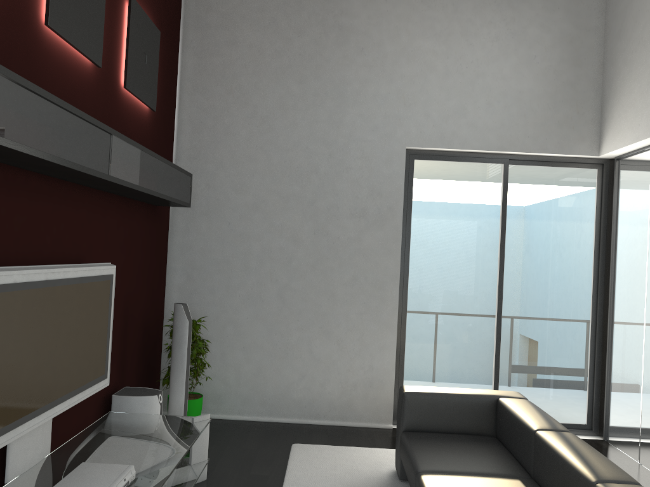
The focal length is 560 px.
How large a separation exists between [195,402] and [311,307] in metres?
1.37

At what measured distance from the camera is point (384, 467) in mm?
4342

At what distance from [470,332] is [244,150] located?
282 cm

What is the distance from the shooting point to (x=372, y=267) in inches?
213

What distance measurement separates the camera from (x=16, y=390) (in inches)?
101

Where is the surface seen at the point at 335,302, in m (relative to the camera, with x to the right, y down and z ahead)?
(0.10, 0.56, 5.41)

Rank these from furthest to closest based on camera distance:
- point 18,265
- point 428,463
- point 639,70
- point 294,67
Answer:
1. point 294,67
2. point 639,70
3. point 428,463
4. point 18,265

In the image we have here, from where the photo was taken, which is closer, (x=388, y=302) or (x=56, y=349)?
(x=56, y=349)

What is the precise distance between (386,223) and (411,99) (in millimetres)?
1226

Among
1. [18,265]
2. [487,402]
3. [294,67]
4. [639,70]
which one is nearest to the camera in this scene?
[18,265]

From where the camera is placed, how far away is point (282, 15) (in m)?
5.47

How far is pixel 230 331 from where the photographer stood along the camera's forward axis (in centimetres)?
542

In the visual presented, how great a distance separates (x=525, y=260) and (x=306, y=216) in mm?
2187

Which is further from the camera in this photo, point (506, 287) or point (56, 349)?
point (506, 287)

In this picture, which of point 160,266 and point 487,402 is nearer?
point 487,402

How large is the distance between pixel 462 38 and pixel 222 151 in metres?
2.56

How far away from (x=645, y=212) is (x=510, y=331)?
1.62 meters

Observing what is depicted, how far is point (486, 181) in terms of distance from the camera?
552 centimetres

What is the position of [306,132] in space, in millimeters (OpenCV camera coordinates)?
(-181, -1078, 5446)

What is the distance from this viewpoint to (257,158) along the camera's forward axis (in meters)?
5.45

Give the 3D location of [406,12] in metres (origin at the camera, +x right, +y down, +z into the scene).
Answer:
(0.79, -2.24, 5.46)

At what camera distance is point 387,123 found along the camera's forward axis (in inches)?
214

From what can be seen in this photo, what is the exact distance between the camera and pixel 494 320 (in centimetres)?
549
